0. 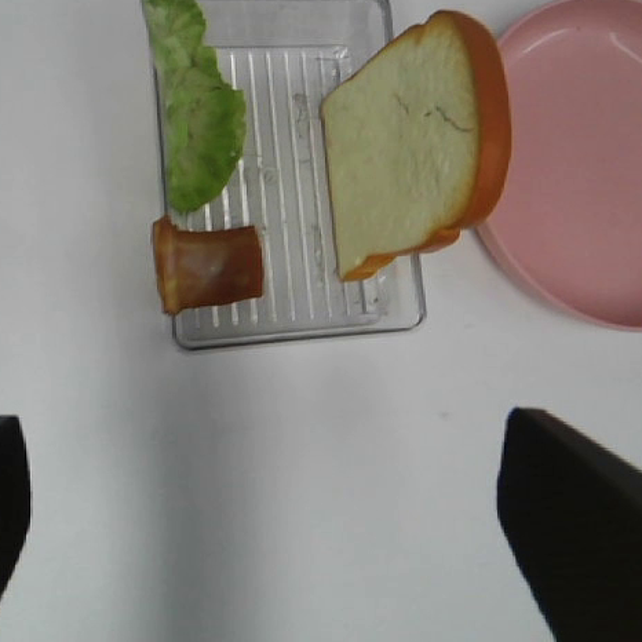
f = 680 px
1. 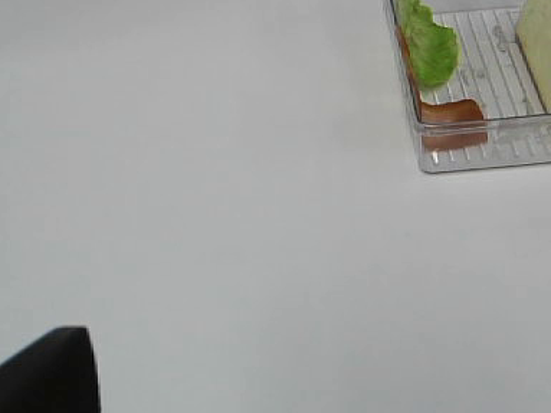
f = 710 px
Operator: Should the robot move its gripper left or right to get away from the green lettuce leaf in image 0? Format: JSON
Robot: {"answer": "right"}
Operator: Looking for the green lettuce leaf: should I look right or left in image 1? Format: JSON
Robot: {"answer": "right"}
